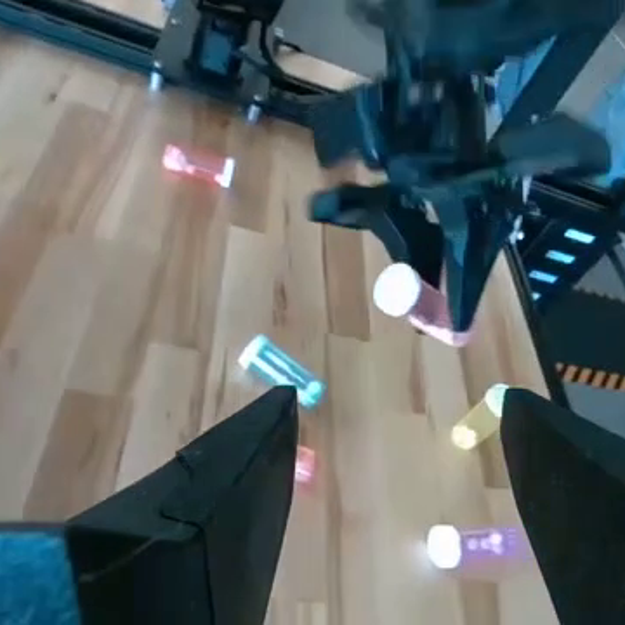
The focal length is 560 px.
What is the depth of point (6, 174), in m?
0.444
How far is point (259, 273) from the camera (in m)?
0.486
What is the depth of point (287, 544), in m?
0.353
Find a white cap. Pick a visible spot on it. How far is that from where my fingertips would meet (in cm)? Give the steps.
Where the fingertips would meet: pixel (411, 415), depth ≈ 11.0 cm
White cap: pixel (443, 539), depth ≈ 38.5 cm
Forward = object depth − fingertip depth = 38.5 − 11.0 = 27.5 cm
Right of the fingertips ≈ 4.7 cm
Down from the fingertips ≈ 13.3 cm
Total distance = √(forward² + right² + down²) = √(27.5² + 4.7² + 13.3²) = 30.9 cm
